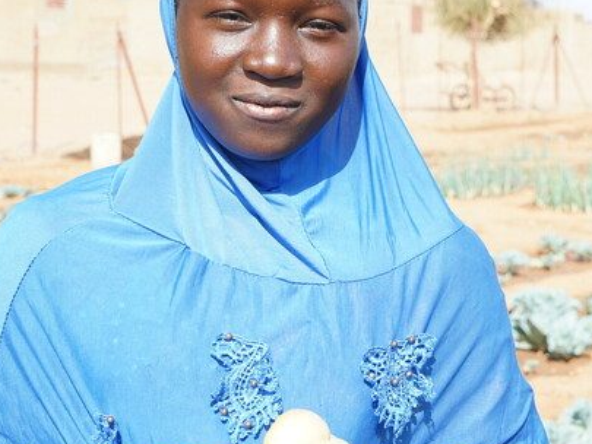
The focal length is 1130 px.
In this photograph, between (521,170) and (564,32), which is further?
(564,32)

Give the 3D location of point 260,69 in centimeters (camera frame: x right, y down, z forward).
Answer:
(-5, -22, 164)

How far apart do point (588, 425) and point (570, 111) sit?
2168cm

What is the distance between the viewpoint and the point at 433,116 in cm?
2473

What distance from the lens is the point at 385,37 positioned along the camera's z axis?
113 ft

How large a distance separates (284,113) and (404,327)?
1.27 ft

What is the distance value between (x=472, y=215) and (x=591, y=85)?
24819mm

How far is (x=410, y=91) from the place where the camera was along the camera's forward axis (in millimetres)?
33227

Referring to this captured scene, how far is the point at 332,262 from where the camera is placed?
1.75m

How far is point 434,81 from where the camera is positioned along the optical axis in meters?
36.5

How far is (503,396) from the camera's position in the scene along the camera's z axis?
6.11ft

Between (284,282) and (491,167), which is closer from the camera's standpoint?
(284,282)

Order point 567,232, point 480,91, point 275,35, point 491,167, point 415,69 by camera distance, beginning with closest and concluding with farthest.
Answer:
point 275,35
point 567,232
point 491,167
point 480,91
point 415,69

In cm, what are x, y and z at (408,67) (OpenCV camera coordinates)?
(366, -502, 3645)

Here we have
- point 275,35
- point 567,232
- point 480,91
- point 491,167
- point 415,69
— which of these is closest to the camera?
point 275,35

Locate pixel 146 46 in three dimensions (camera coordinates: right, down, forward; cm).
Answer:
(-419, -498, 3224)

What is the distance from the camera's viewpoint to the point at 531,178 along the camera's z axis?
45.6ft

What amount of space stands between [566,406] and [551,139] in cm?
1493

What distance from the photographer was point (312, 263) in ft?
5.69

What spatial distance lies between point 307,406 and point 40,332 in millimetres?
410

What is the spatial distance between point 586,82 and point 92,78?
1595 cm

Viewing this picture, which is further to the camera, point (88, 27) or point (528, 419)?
point (88, 27)

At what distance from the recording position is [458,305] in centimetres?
182
